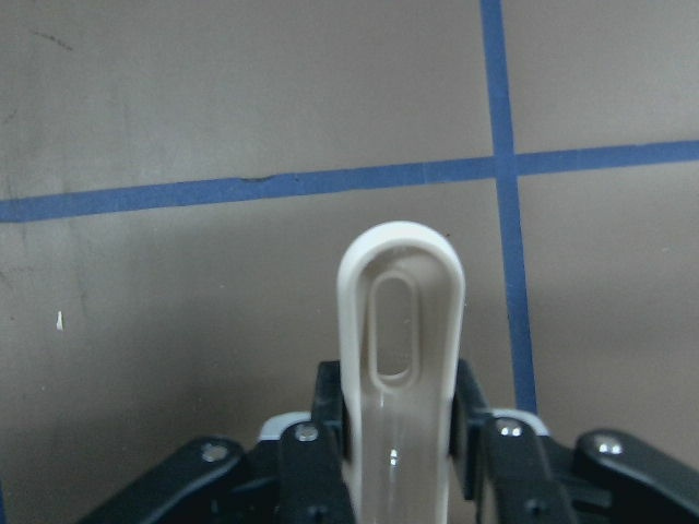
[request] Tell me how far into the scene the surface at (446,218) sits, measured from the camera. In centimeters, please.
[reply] 22.9 cm
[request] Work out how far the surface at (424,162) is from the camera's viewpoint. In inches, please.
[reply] 8.9 in
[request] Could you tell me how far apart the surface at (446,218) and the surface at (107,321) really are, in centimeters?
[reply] 15.3 cm
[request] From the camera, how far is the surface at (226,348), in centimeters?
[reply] 22.2 cm
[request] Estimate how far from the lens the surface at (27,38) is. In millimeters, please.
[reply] 211 mm
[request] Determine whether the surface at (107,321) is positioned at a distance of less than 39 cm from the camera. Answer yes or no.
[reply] yes
